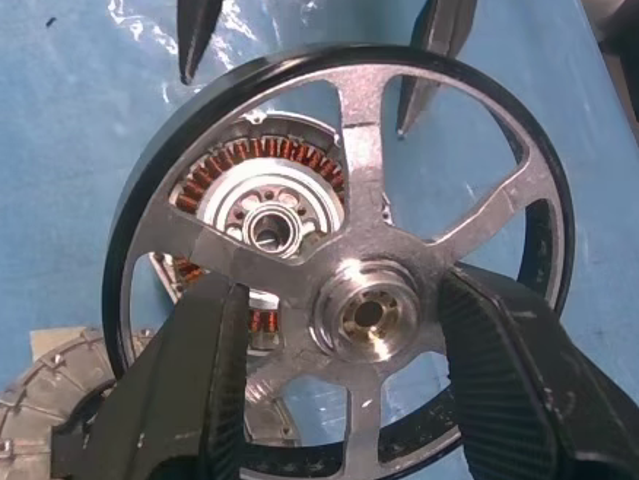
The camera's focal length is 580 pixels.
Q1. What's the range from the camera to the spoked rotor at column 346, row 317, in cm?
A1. 10.1 centimeters or so.

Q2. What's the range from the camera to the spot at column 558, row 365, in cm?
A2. 7.2 centimeters or so.

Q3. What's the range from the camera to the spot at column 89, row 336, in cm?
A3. 19.2 centimeters or so.

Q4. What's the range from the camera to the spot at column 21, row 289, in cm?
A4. 22.7 centimeters or so.

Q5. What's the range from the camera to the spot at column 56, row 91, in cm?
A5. 24.9 centimeters or so.

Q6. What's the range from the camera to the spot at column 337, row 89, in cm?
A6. 9.3 centimeters or so.

